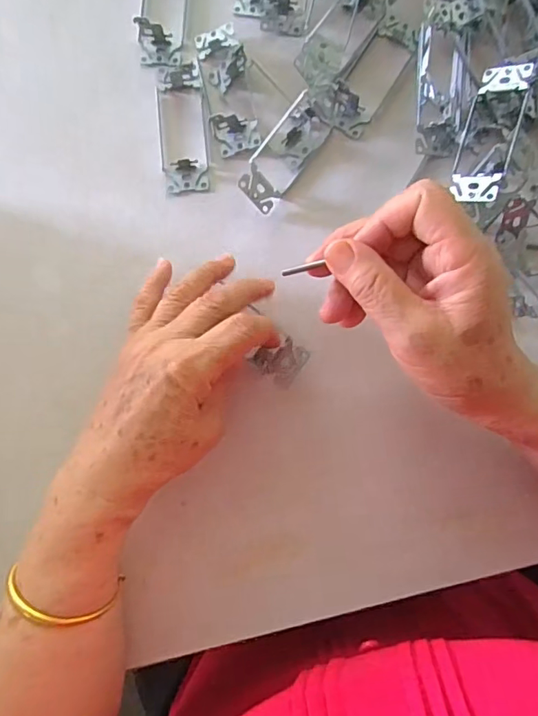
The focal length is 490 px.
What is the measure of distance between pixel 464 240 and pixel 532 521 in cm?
21.6

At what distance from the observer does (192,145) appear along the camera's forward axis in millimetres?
381

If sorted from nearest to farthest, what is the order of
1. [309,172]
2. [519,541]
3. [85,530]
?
[85,530] → [519,541] → [309,172]

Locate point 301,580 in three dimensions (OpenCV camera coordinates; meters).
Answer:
(0.023, 0.157, 0.344)

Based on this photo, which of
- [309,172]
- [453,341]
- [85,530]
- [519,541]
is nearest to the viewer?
[453,341]

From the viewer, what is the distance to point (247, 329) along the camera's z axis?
0.963 feet

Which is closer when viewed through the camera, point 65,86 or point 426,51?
point 426,51

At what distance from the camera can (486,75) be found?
0.358 metres

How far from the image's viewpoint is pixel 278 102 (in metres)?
0.382

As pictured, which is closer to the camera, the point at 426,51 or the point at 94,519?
the point at 94,519

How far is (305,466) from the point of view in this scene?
1.135 ft

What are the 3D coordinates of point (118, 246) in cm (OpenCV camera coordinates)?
(-11.4, -8.5, 37.3)

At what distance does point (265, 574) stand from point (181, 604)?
63mm

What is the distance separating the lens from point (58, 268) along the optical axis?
37.1cm

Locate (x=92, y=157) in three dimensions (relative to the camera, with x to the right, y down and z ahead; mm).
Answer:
(-140, -160, 388)

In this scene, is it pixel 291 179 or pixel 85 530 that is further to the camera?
pixel 291 179

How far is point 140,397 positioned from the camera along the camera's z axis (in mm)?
281

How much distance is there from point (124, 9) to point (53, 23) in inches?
2.41

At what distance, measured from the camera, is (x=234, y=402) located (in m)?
0.351

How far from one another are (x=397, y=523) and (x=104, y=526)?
0.193 metres

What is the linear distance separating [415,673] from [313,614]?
0.104m

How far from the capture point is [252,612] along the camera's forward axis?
0.345 metres

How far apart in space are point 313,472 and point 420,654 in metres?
0.125
